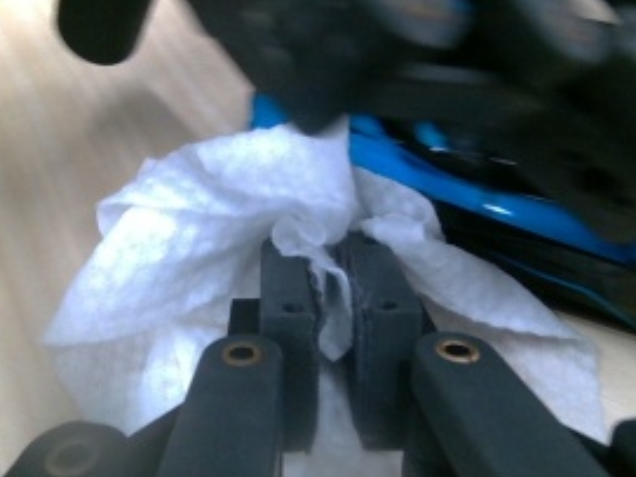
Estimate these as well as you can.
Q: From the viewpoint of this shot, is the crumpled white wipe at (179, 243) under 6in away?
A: Yep
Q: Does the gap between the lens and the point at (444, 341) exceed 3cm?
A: Yep
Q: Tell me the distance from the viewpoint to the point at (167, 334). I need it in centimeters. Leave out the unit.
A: 9.2
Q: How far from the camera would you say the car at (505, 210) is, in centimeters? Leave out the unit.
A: 9.7
